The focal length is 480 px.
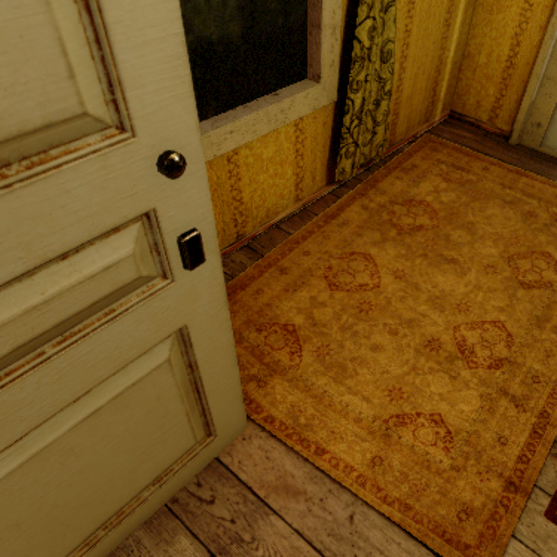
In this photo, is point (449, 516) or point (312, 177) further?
point (312, 177)

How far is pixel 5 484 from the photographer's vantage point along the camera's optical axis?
43.3 inches

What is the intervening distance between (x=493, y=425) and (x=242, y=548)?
1.09 meters

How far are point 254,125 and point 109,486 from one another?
1.67 metres

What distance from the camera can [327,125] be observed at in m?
2.77

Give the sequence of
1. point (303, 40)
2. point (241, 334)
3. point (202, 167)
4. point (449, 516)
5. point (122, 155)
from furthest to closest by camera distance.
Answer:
point (303, 40)
point (241, 334)
point (449, 516)
point (202, 167)
point (122, 155)

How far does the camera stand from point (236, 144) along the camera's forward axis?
2.30 metres

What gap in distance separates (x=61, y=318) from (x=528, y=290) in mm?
2229

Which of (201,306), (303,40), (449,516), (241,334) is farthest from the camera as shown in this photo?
(303,40)

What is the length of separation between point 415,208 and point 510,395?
54.6 inches

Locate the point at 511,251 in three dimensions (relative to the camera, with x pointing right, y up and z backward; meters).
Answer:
(1.34, 0.15, -2.61)

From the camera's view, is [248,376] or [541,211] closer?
[248,376]

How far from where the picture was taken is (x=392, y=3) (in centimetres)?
251

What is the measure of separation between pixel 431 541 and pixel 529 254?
1.75 metres

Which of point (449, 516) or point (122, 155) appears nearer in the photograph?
point (122, 155)

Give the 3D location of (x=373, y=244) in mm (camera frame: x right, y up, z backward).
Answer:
(553, 188, -2691)

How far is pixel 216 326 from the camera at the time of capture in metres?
1.39

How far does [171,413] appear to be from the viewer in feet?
4.71

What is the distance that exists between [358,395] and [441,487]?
49cm

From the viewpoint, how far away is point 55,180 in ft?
2.85

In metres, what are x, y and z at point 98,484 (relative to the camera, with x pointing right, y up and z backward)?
(-0.49, -0.58, -1.34)

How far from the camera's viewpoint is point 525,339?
2144mm

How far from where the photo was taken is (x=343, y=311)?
7.61 feet
